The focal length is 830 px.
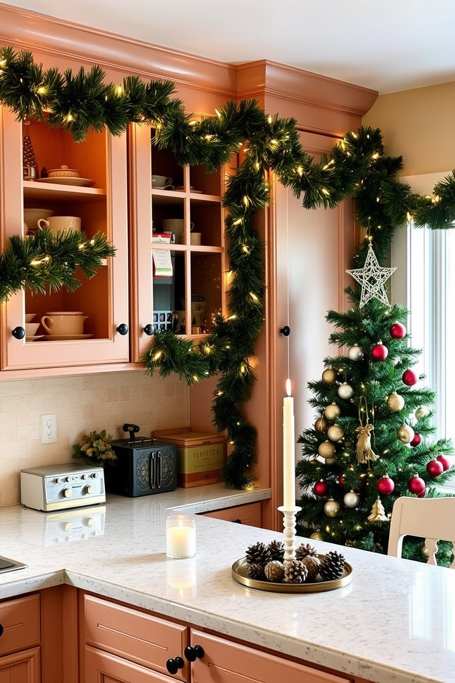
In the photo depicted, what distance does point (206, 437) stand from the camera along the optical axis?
3.43 metres

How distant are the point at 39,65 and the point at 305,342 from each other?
1.51 meters

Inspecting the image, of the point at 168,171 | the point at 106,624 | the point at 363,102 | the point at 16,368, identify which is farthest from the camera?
the point at 363,102

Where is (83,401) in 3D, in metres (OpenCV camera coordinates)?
(-0.56, 0.23, 3.26)

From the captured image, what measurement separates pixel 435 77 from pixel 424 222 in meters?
0.60

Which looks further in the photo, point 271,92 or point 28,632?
point 271,92

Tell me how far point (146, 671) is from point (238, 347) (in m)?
1.47

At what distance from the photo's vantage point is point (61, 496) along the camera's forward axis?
2.91 meters

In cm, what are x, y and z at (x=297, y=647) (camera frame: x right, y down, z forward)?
(14, 63, 171)

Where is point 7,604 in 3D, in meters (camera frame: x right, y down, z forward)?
(-0.57, 0.68, 2.17)

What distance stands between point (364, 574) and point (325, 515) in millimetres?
1081

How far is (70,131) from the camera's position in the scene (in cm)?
272

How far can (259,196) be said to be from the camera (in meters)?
3.22

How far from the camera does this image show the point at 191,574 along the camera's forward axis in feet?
7.04

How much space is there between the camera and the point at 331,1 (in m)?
2.59

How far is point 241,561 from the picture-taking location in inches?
85.4

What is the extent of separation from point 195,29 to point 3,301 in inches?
44.7

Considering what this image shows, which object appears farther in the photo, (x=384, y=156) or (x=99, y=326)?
(x=384, y=156)

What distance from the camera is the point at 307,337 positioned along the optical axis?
3.47 meters

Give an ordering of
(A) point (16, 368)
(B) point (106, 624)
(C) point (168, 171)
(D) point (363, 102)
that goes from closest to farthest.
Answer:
(B) point (106, 624) < (A) point (16, 368) < (C) point (168, 171) < (D) point (363, 102)

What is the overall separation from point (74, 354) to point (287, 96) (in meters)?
1.38

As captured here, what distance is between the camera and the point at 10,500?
301cm

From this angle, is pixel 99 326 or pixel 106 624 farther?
pixel 99 326
